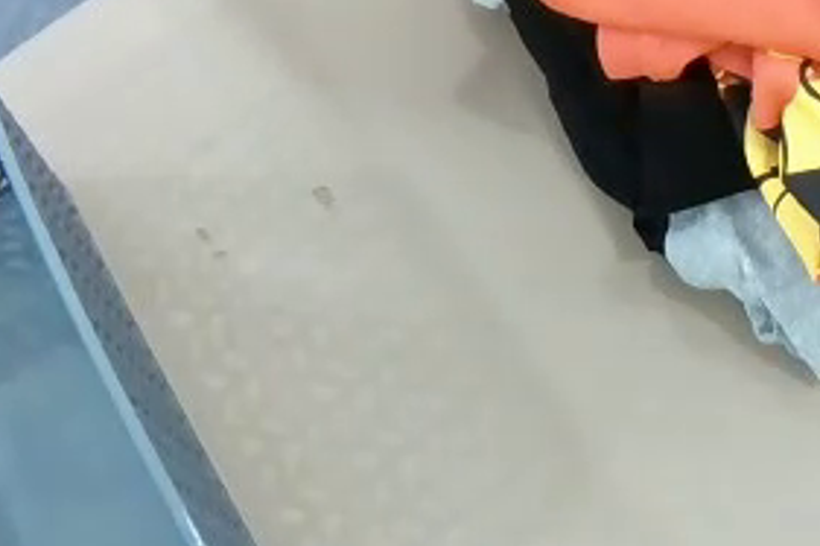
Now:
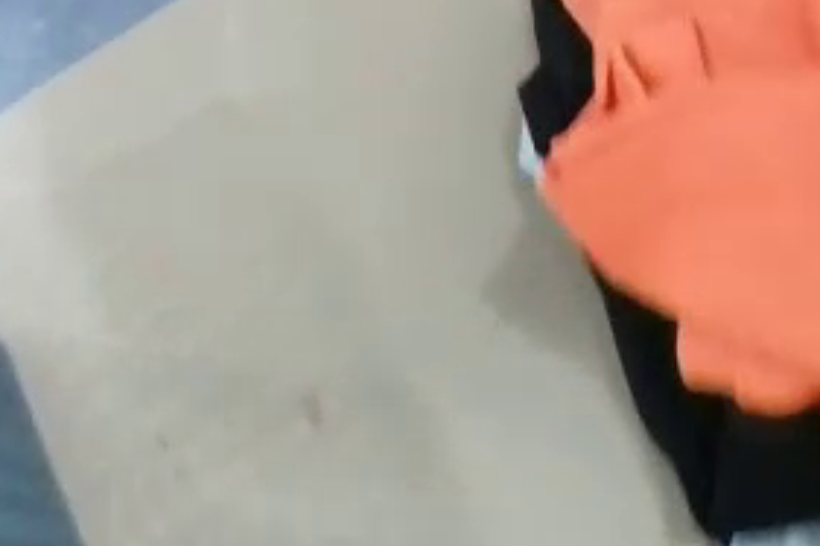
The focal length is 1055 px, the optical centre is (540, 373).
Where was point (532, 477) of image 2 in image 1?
[505, 223]
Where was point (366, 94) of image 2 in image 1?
out of view
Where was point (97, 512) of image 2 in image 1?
[147, 295]
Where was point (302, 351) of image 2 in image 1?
[313, 154]
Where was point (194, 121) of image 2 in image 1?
[216, 8]
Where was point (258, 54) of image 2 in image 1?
out of view
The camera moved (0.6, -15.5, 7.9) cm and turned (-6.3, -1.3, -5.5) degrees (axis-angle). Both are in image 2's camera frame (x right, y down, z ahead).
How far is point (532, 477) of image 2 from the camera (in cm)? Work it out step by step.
Same point in image 1: (505, 223)
Lens distortion: small
With the camera's turn undone = (505, 223) rotated by (6.3, 1.3, 5.5) degrees = (549, 101)
Shift in y = 101 − 477 = -376 px
Pixels from centre = 101 − 373 = -272 px
Depth = (focal length × move down − pixels from centre × move ahead) / shift = (1055 × (-15.5) − (-272) × 7.9) / (-376) = (-16352.5 − (-2148.8)) / (-376) = -14203.7 / (-376) = 37.8 cm
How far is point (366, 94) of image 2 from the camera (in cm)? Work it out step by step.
Same point in image 1: out of view, so can't triangulate
Depth ≈ 40.9 cm
